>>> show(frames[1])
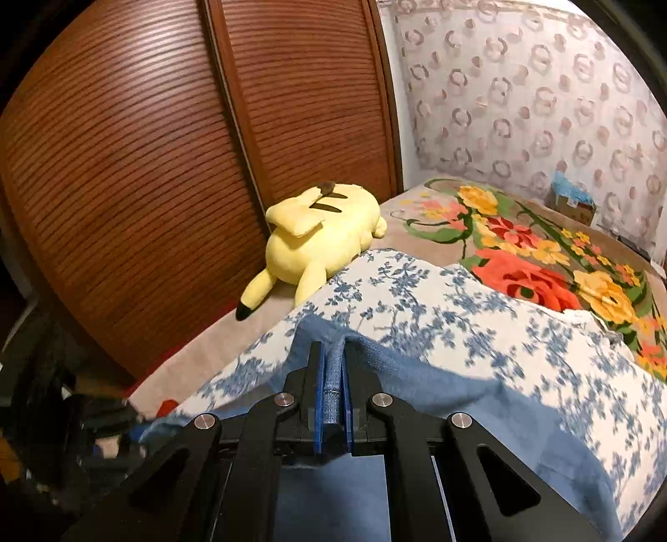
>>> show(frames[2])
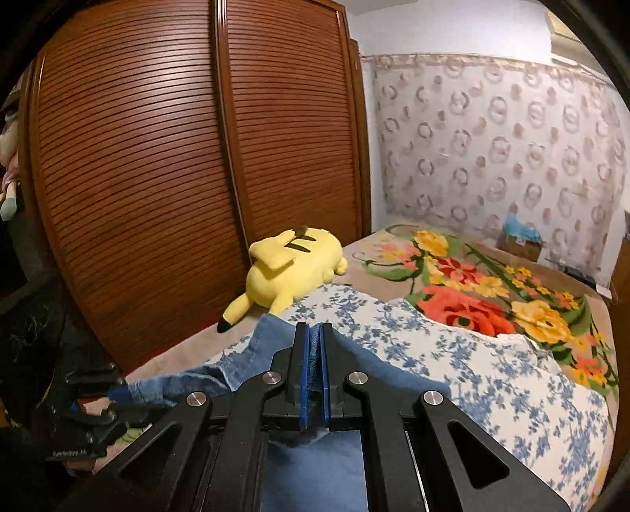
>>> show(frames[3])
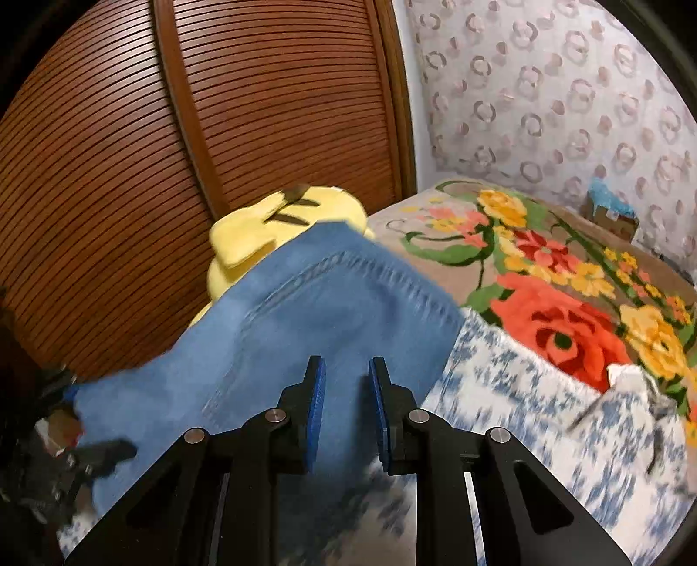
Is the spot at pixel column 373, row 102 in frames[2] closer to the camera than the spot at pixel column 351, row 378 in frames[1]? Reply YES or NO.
NO

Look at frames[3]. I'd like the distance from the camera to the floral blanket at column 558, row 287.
approx. 53.5 cm

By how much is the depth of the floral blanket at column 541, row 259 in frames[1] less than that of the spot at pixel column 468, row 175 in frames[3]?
88.9 cm

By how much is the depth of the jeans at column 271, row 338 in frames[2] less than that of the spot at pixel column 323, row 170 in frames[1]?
50.7 cm

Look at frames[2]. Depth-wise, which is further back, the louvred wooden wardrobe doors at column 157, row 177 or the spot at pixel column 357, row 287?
the spot at pixel column 357, row 287

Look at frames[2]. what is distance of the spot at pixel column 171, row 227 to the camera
approx. 68.5 cm

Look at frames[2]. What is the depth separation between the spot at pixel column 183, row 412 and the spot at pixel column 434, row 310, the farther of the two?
approx. 71.7 cm

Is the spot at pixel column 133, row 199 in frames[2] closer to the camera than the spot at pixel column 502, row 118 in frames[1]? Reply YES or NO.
YES

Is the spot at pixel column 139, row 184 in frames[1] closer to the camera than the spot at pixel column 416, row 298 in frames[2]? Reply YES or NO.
YES

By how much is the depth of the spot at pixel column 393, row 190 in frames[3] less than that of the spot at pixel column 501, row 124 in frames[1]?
22.3 cm

